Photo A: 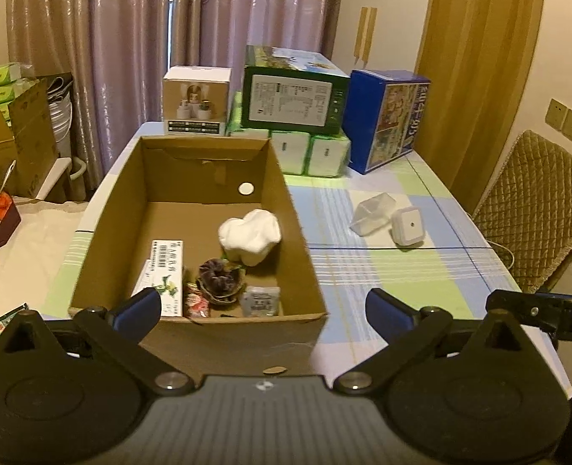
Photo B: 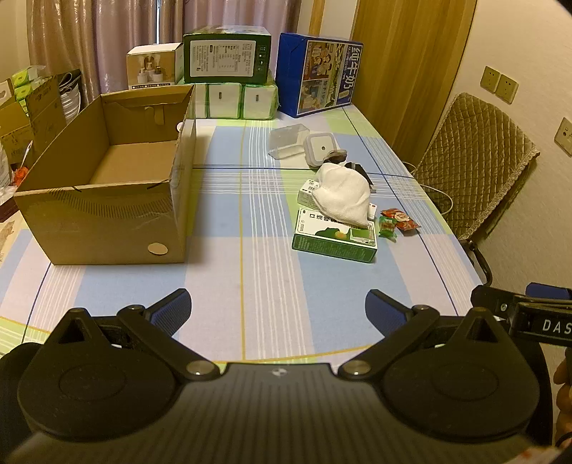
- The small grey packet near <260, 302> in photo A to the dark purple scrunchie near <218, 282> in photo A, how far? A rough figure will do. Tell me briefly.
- 0.06 metres or so.
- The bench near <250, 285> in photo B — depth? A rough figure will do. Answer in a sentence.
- I'd say 0.32 metres.
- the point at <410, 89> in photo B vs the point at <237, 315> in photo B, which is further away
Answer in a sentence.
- The point at <410, 89> in photo B is deeper.
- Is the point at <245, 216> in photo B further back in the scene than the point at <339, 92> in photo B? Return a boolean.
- False
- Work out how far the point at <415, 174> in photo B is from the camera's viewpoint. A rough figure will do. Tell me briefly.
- 1.04 metres or so.
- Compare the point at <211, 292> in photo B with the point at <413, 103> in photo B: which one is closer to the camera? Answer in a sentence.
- It looks like the point at <211, 292> in photo B is nearer.
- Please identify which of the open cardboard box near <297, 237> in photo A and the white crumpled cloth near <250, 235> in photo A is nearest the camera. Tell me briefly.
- the open cardboard box
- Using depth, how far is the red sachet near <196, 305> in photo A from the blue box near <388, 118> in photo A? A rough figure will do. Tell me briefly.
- approx 0.57 metres
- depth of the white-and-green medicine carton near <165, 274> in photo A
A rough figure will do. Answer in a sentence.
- The white-and-green medicine carton near <165, 274> in photo A sits about 0.34 metres away.
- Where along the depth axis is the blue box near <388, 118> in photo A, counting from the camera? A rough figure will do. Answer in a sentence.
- It's about 0.66 metres away.
